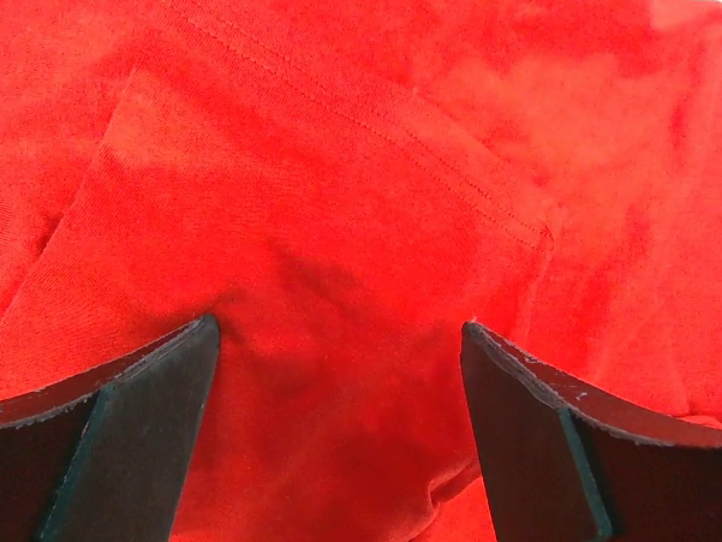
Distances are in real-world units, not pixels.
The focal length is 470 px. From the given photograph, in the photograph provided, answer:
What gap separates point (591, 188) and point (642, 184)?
1.18 inches

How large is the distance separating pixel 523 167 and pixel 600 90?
52mm

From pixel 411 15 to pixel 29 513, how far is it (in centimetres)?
17.3

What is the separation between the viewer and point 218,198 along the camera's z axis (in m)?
0.146

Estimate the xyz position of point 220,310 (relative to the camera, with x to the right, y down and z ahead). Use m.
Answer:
(-0.044, 0.012, 0.146)

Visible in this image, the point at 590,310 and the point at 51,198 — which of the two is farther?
the point at 590,310

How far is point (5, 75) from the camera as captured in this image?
125mm

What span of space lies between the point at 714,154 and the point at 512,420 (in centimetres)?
21.0

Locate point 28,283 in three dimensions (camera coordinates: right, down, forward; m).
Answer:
(-0.094, 0.003, 0.130)

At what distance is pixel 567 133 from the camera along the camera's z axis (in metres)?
0.197

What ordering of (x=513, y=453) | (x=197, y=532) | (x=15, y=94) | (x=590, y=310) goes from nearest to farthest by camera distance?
(x=513, y=453) < (x=15, y=94) < (x=197, y=532) < (x=590, y=310)

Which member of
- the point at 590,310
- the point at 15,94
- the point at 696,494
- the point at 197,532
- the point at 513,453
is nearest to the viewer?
the point at 696,494

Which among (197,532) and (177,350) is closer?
(177,350)

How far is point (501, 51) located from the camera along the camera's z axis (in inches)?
7.12

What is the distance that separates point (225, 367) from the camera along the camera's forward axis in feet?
0.489

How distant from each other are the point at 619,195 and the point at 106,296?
0.681 ft

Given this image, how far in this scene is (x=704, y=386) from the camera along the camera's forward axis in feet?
0.804

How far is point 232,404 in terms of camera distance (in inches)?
5.94

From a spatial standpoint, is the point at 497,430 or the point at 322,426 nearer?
the point at 497,430

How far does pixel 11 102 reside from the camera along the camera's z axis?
0.125m

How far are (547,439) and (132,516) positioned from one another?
0.083 metres

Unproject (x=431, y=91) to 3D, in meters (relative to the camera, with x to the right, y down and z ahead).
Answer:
(0.026, -0.065, 0.172)

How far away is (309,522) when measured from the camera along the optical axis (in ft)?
0.537
